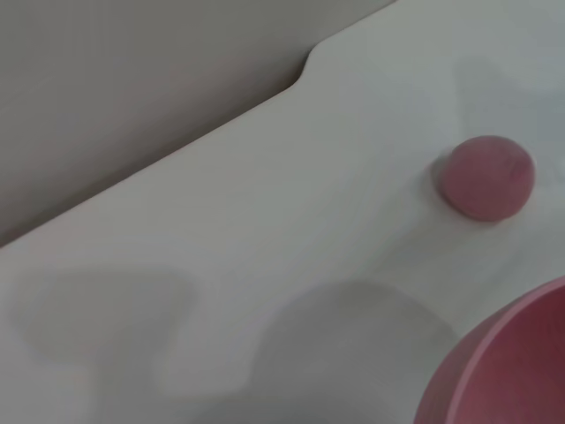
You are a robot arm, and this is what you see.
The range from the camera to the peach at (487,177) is 382 millimeters.
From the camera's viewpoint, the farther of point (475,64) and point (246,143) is point (475,64).
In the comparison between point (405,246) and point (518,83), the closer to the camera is point (405,246).
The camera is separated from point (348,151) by 413 millimeters.
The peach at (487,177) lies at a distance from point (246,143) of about 175 millimeters.
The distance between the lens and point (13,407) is 289 millimeters.
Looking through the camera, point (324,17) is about 447 millimeters away.
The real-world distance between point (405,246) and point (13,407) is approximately 259 millimeters.
